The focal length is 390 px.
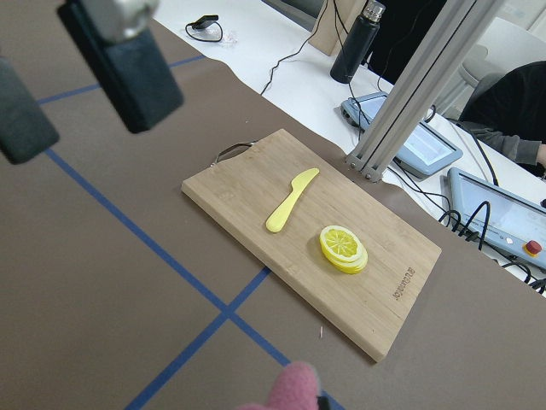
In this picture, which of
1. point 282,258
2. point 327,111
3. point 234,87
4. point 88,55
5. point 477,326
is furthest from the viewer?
point 327,111

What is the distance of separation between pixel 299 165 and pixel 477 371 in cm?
37.2

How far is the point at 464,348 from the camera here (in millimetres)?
510

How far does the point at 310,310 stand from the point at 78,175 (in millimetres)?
330

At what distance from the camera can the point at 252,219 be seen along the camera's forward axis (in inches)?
20.36

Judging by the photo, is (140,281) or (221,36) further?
(221,36)

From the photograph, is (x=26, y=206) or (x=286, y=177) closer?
(x=26, y=206)

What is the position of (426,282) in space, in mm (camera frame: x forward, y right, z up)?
(569, 219, -113)

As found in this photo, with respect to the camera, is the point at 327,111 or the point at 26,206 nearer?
the point at 26,206

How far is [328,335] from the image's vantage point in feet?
1.494

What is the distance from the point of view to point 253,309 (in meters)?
0.446

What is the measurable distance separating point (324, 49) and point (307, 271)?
99.6 centimetres

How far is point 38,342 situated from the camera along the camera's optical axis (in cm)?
35.0

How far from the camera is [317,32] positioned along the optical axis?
4.165 ft

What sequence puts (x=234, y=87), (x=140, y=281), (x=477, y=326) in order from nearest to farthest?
1. (x=140, y=281)
2. (x=477, y=326)
3. (x=234, y=87)

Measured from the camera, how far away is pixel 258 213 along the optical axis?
1.734ft

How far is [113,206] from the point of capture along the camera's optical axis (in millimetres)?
476

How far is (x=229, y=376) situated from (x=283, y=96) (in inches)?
30.43

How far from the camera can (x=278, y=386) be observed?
189 millimetres

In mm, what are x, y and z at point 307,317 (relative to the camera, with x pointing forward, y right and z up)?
(463, 39, -133)

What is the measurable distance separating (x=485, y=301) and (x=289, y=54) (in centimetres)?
90.4

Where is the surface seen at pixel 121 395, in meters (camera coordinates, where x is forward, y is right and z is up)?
(0.345, -0.133, -0.167)

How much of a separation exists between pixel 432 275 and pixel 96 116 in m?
0.544
